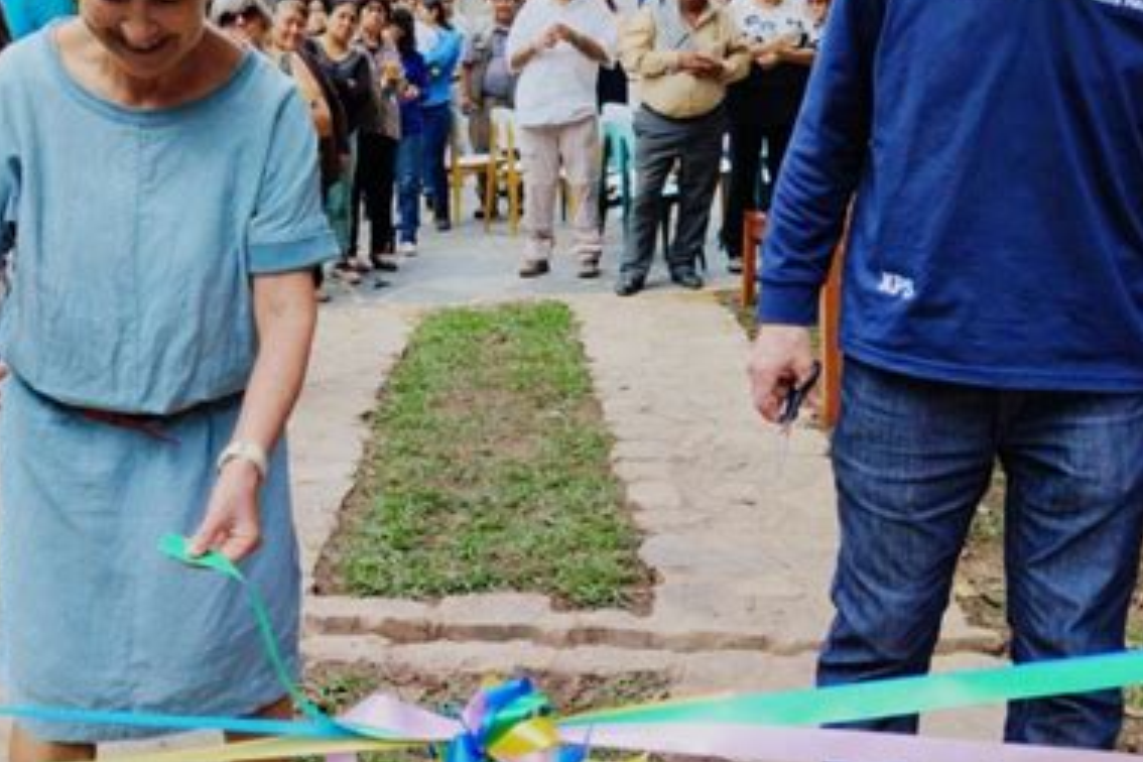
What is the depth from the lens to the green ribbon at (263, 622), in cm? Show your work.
Edges: (184, 537), (331, 731)
Physical size across the view ≈ 28.5 cm
Apparent size = √((331 - 184)² + (731 - 537)²) = 243 px
Focal length ≈ 1720 px
Distance = focal length × physical size / apparent size = 1720 × 28.5 / 243 = 201.7 cm
